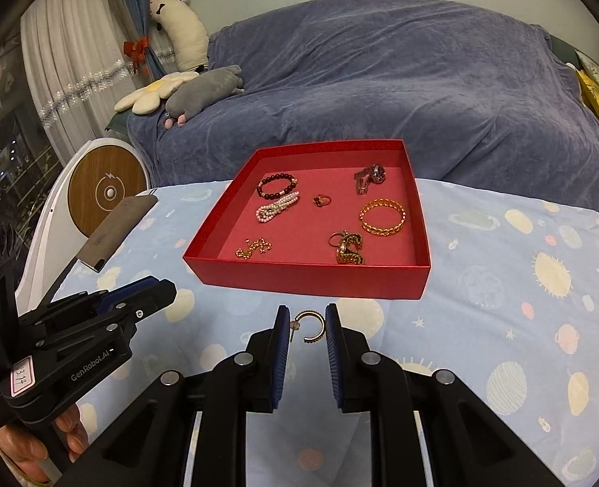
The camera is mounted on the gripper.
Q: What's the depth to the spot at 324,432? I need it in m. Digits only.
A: 0.146
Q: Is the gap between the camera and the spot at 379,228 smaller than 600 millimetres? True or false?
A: true
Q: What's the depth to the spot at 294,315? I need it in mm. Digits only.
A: 225
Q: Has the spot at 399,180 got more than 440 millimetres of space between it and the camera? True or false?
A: false
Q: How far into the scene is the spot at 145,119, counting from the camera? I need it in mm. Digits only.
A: 942
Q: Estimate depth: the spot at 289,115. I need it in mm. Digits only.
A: 748
